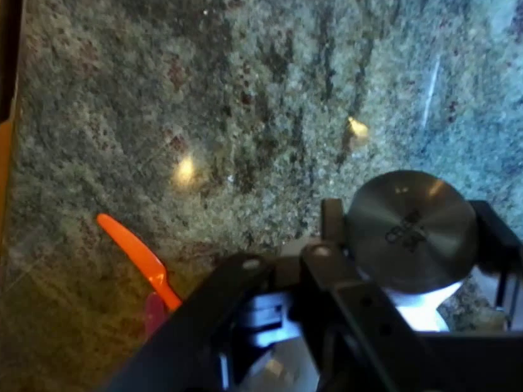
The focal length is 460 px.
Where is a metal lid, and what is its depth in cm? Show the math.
Position in the image: (411, 216)
Edges: (411, 171), (411, 293)
Size in pixels = 293 − 171 = 122 px
Physical size ≈ 4.1 cm
Depth = focal length × physical size / size in pixels = 460 × 4.1 / 122 = 15.5 cm
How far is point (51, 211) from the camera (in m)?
0.401
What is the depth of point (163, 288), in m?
0.417
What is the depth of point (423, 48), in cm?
26.9
